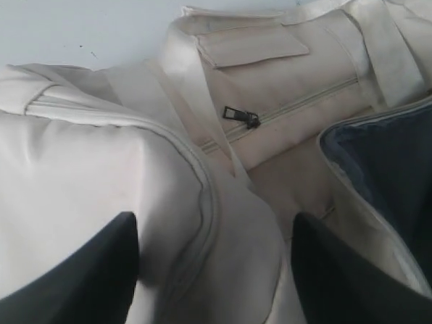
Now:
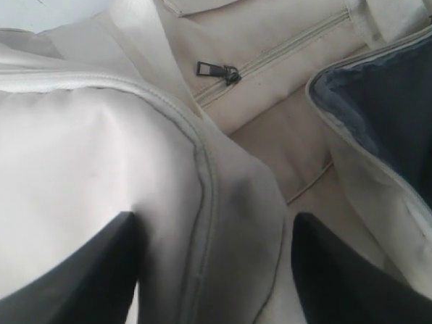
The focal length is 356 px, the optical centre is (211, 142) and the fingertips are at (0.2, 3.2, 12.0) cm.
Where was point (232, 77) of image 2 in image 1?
[253, 122]
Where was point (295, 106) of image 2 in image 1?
[306, 153]
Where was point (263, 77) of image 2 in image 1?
[279, 124]
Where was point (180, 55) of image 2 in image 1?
[214, 100]
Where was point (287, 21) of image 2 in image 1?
[303, 80]
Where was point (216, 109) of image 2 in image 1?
[237, 148]
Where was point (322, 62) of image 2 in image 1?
[331, 117]
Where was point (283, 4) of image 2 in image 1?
[301, 66]
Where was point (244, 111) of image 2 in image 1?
[261, 152]
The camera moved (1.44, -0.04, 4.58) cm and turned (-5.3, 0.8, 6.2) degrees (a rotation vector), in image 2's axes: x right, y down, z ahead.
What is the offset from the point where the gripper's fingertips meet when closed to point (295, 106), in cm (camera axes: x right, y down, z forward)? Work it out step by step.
In image 1: (306, 153)
Lens distortion: small
Without the rotation = (306, 153) rotated by (5.3, -0.8, -6.2) degrees = (300, 110)
Shift in x = 300 - 295 = 5 px, too small to triangulate
Depth: about 28.6 cm
Right of the camera = (x - centre x) * depth / focal length = (295 - 211) * 28.6 / 356 = 6.7 cm
Down from the camera = (y - centre y) * depth / focal length = (106 - 142) * 28.6 / 356 = -2.9 cm
Offset = (right, down, depth) - fingertips = (6.7, -2.9, 28.6) - (0.2, 3.2, 12.0) = (6.5, -6.1, 16.6) cm
If I closed now, would that point be between the fingertips? no
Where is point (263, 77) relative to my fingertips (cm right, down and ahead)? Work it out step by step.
In image 1: (279, 124)
Lens distortion: small
Without the rotation = (279, 124) rotated by (5.3, -0.8, -6.2) degrees = (270, 84)
Shift in x = 270 - 263 = 7 px, too small to triangulate
Depth: about 29.0 cm
Right of the camera = (x - centre x) * depth / focal length = (263 - 211) * 29.0 / 356 = 4.2 cm
Down from the camera = (y - centre y) * depth / focal length = (77 - 142) * 29.0 / 356 = -5.3 cm
Offset = (right, down, depth) - fingertips = (4.2, -5.3, 29.0) - (0.2, 3.2, 12.0) = (4.0, -8.5, 17.0) cm
If I closed now, would that point be between the fingertips? no
